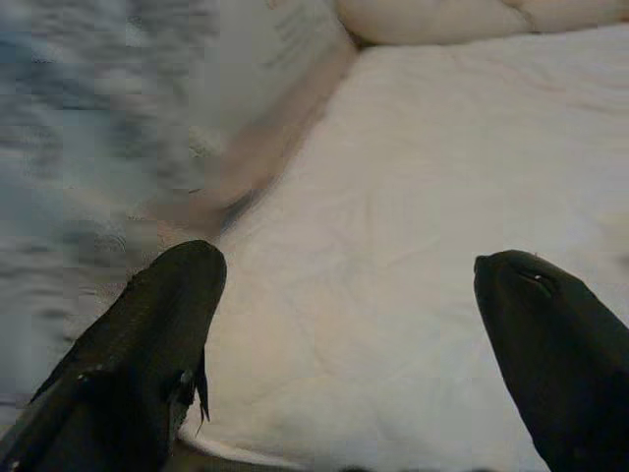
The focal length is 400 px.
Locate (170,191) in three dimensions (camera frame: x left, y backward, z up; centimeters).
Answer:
(15.0, -41.2, 4.8)

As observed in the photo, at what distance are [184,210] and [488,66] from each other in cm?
81.6

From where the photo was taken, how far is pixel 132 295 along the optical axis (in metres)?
0.07

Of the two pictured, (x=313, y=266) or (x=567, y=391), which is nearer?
(x=567, y=391)

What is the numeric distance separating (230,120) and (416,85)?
0.50m

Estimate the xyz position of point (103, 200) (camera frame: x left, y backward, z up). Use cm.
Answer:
(17.9, -33.6, 3.2)

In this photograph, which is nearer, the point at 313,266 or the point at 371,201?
the point at 313,266

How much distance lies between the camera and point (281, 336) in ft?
1.15

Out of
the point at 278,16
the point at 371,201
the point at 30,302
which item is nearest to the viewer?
the point at 30,302

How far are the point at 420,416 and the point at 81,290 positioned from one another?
27.0 centimetres

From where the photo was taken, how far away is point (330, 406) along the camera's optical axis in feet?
0.99

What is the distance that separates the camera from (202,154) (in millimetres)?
474

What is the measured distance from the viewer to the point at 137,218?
371mm

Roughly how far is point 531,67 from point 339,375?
88.7cm

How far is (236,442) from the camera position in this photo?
303mm

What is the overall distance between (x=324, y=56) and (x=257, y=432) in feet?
2.76

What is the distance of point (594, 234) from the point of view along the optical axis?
41.8cm

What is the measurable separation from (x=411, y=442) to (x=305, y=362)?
99 mm

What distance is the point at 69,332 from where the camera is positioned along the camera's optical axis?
10.65 inches

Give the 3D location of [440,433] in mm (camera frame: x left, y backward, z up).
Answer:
(-89, -287, -139)

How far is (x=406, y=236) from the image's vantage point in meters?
0.44

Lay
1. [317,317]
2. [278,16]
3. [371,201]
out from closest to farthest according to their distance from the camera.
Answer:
[317,317]
[371,201]
[278,16]

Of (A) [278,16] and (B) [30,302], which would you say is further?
(A) [278,16]
